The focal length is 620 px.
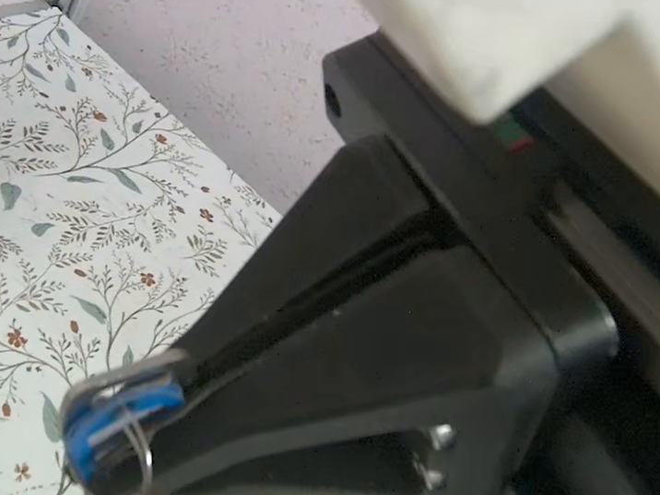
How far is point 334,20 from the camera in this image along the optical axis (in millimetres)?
691

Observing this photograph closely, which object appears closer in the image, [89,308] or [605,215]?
[605,215]

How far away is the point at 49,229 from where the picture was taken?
0.469 metres

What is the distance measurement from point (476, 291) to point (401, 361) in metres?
0.015

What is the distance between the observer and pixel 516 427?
0.369ft

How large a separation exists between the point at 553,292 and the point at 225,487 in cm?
6.9

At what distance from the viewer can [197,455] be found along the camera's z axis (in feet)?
0.355

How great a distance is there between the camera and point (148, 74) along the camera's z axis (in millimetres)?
774

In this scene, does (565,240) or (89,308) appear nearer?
(565,240)

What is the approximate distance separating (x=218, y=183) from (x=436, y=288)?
588mm

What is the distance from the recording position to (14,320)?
0.398 metres

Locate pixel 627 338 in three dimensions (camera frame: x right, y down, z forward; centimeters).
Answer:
(4.1, 1.2, 10.9)

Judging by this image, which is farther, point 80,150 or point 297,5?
point 297,5

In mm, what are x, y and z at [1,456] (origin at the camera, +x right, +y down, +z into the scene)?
(-194, 118, 339)

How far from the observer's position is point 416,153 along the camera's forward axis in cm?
11.7

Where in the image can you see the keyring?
[145,461]

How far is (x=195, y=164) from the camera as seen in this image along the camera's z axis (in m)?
0.667

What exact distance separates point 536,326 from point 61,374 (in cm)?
37.1
